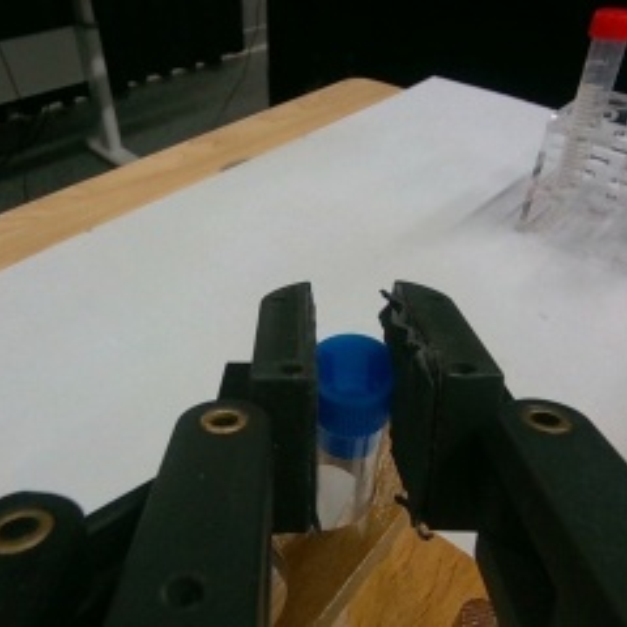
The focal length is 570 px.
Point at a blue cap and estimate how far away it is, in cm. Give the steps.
Pixel: (353, 356)
Edge pixels: (353, 335), (353, 455)
Apparent size = 455 - 335 = 120 px
Actual size: about 2.0 cm
Distance from the camera = focal length * actual size / apparent size = 570 * 2.0 / 120 = 9.5 cm
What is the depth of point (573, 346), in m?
0.280
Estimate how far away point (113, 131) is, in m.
1.693
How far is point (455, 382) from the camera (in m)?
0.073
